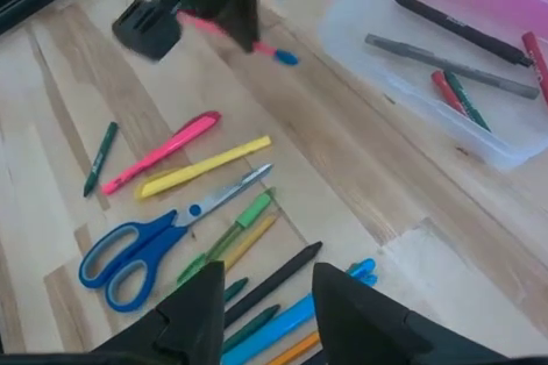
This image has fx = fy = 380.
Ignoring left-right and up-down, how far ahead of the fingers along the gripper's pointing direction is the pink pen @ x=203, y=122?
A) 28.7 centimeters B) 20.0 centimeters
A) 28.7 centimeters
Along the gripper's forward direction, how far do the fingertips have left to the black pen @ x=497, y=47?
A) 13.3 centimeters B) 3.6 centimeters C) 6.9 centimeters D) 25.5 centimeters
D) 25.5 centimeters
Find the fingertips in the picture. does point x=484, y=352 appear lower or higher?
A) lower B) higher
A) lower
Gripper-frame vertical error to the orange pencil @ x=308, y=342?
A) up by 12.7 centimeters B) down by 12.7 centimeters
B) down by 12.7 centimeters
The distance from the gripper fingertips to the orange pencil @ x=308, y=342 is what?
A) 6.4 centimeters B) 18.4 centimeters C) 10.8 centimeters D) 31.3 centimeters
B) 18.4 centimeters
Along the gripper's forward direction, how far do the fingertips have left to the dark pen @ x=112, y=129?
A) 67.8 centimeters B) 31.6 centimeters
B) 31.6 centimeters
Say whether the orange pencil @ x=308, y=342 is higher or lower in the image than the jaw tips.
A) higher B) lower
B) lower
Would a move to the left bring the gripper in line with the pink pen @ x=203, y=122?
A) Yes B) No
A) Yes
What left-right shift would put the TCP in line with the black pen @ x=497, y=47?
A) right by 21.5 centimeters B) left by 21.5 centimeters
A) right by 21.5 centimeters
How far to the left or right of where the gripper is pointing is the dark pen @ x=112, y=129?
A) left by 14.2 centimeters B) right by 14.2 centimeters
A) left by 14.2 centimeters
